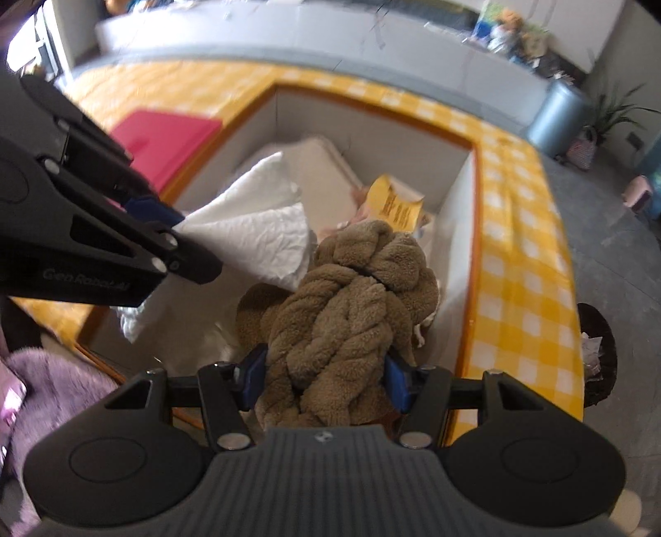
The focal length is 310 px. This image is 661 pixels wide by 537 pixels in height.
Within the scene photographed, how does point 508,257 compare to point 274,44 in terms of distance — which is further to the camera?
point 274,44

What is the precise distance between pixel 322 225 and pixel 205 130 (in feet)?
0.47

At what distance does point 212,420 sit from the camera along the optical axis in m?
0.06

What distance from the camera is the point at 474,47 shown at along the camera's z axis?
106.7 cm

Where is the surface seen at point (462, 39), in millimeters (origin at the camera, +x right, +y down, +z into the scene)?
(673, -1192, 1089)

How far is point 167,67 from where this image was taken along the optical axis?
1.571 feet

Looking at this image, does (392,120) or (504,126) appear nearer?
(392,120)

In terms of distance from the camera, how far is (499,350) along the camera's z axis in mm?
266

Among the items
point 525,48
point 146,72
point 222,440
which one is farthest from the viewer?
point 525,48

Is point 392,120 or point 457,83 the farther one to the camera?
point 457,83

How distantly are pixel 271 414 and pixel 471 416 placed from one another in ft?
0.66

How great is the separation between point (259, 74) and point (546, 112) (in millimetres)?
1403

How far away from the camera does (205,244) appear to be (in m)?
0.14

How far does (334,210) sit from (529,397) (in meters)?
0.27

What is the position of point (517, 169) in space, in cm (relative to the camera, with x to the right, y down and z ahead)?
(30.8, -17.7, 41.2)

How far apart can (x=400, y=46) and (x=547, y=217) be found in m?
1.35

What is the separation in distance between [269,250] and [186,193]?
0.11m

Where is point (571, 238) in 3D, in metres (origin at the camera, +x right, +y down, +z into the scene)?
(0.964, -0.155, 0.936)

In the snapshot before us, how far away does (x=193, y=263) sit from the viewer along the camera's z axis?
5.73 inches

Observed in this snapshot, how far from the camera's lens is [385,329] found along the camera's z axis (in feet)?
0.40

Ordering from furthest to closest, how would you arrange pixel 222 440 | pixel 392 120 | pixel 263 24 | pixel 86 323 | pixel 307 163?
pixel 263 24 → pixel 307 163 → pixel 392 120 → pixel 86 323 → pixel 222 440

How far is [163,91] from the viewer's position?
16.75 inches

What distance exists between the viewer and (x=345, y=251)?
0.14 m
